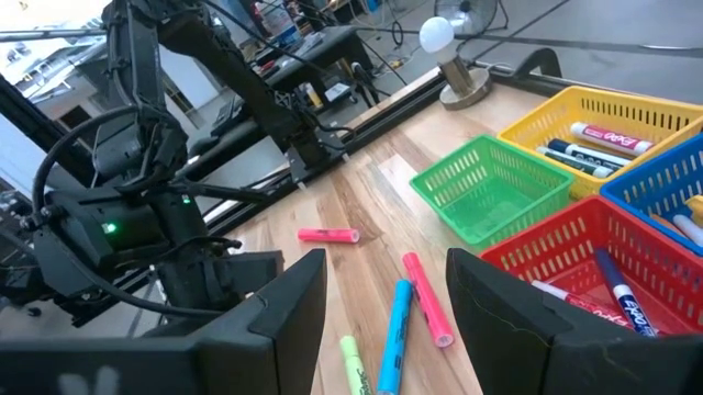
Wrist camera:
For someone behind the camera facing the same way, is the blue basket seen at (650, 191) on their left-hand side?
no
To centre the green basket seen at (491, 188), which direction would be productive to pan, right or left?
right
